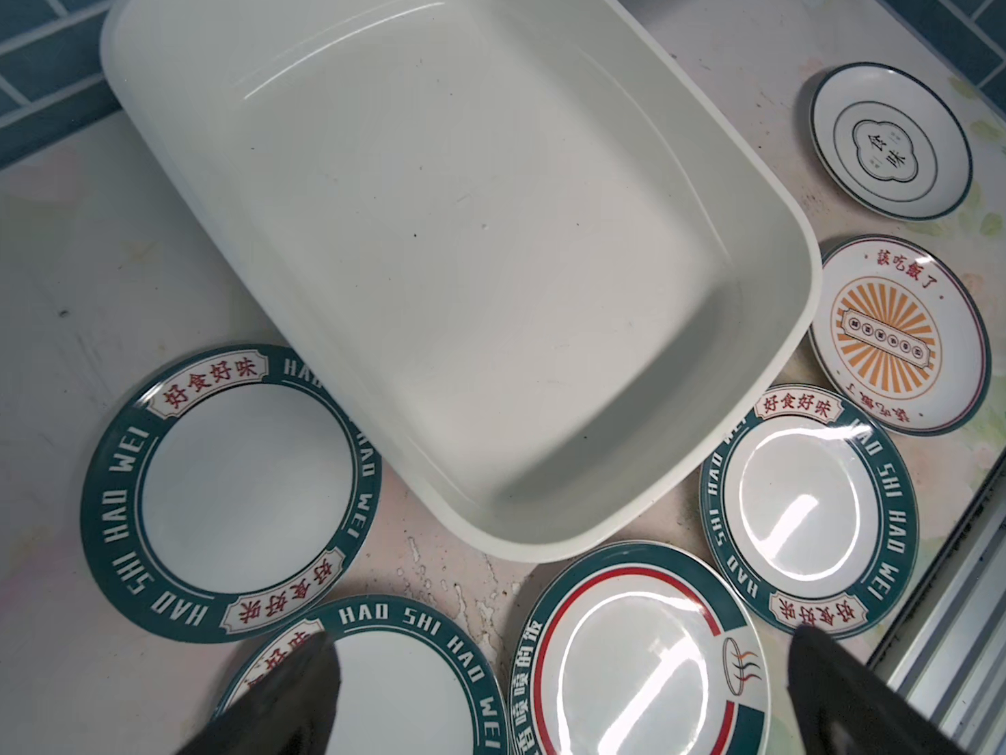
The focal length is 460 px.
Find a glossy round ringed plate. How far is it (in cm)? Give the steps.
Position in the image: (230, 491)
Edge pixels: (136, 395), (308, 606)
Size in the image = sqrt((308 - 136)^2 + (606 - 395)^2) = 272 px
True size: about 17.9 cm
Distance = focal length * true size / size in the image = 460 * 17.9 / 272 = 30.3 cm
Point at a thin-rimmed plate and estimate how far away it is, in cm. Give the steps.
Position in the image: (808, 496)
Edge pixels: (742, 598), (886, 435)
Size in the image = sqrt((886 - 742)^2 + (598 - 435)^2) = 217 px
True size: about 18.2 cm
Distance = focal length * true size / size in the image = 460 * 18.2 / 217 = 38.6 cm
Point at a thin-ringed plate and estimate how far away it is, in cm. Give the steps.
Position in the image: (886, 132)
Edge pixels: (826, 77), (956, 207)
Size in the image = sqrt((956 - 826)^2 + (207 - 77)^2) = 184 px
True size: about 18.7 cm
Distance = focal length * true size / size in the image = 460 * 18.7 / 184 = 46.8 cm
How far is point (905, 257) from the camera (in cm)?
45.0
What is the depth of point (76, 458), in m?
0.310
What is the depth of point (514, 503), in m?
0.331
